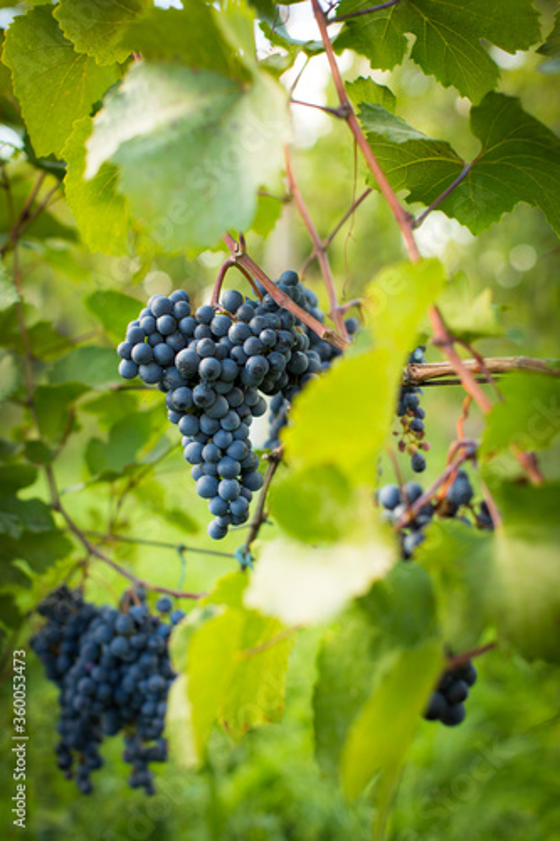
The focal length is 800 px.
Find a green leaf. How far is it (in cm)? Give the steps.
Location: (364, 379)
Edges: (320, 463), (429, 259)
Apparent span = √((429 − 320)² + (463 − 259)²) = 231 px
Physical span ≈ 9.7 cm
Distance from the camera = focal length × physical span / apparent span = 800 × 9.7 / 231 = 33.6 cm
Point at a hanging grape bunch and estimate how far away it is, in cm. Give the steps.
Location: (226, 382)
Edges: (212, 537), (232, 291)
Apparent span = √((232 − 212)² + (537 − 291)²) = 247 px
Physical span ≈ 16.3 cm
Distance from the camera = focal length × physical span / apparent span = 800 × 16.3 / 247 = 52.8 cm
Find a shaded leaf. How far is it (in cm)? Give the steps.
Location: (190, 148)
Edges: (88, 147), (281, 150)
Apparent span = √((281 − 88)² + (150 − 147)²) = 193 px
Physical span ≈ 9.5 cm
Distance from the camera = focal length × physical span / apparent span = 800 × 9.5 / 193 = 39.4 cm
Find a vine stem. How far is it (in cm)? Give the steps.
Location: (316, 248)
Edges: (285, 147), (347, 340)
Apparent span = √((347 − 285)² + (340 − 147)²) = 203 px
Physical span ≈ 13.4 cm
Distance from the camera = focal length × physical span / apparent span = 800 × 13.4 / 203 = 52.8 cm
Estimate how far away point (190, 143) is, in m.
0.388
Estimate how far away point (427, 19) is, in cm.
58.4
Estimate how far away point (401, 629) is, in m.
0.369
